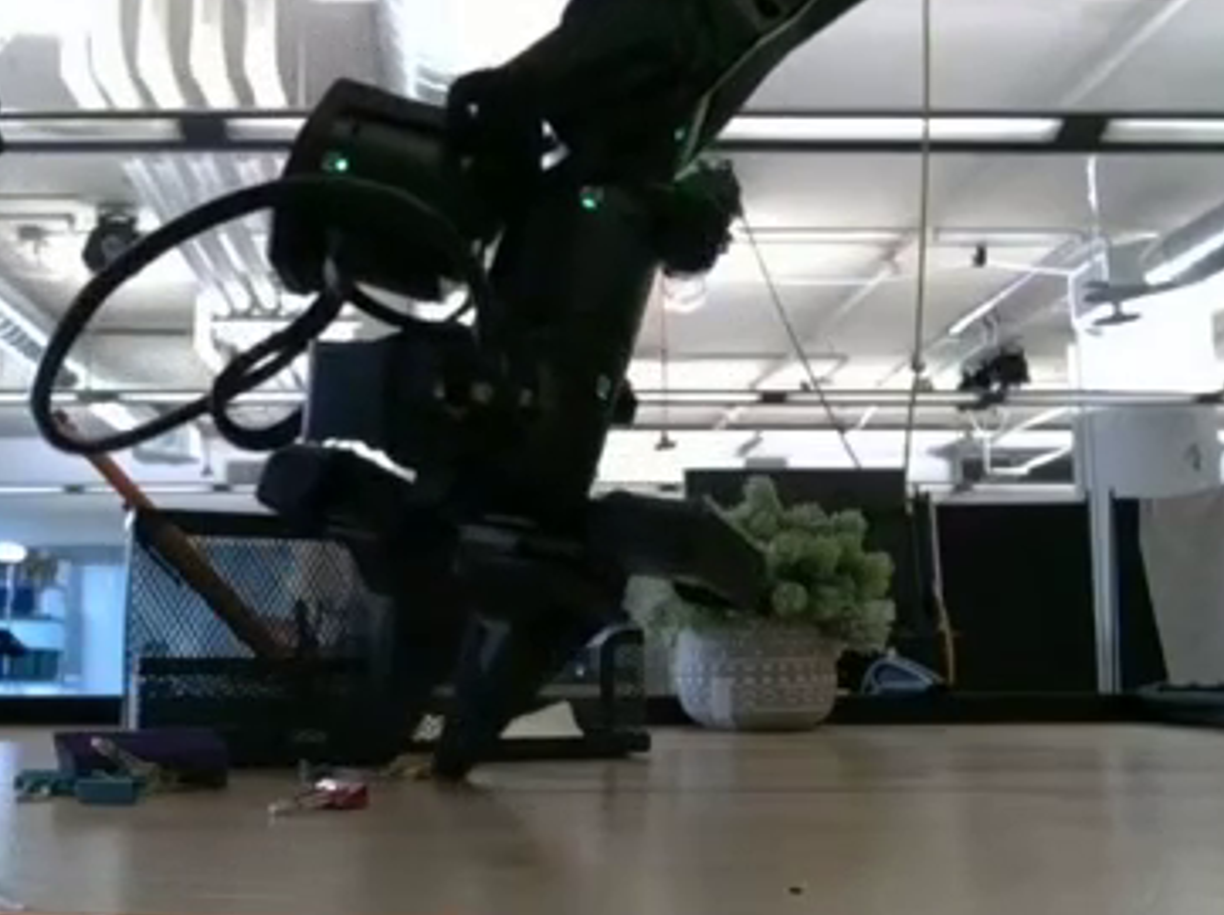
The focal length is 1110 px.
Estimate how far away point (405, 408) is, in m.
0.308
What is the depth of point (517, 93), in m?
0.362
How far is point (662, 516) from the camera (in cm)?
30.3
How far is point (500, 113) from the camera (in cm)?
36.5
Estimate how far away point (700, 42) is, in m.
0.369
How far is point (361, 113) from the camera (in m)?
0.394
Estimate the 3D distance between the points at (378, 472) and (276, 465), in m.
0.037
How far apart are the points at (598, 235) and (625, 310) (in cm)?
2.6
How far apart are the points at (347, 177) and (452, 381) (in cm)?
11.1
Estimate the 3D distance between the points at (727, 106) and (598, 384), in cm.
12.2
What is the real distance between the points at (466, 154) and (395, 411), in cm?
11.9
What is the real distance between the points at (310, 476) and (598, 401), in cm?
10.5
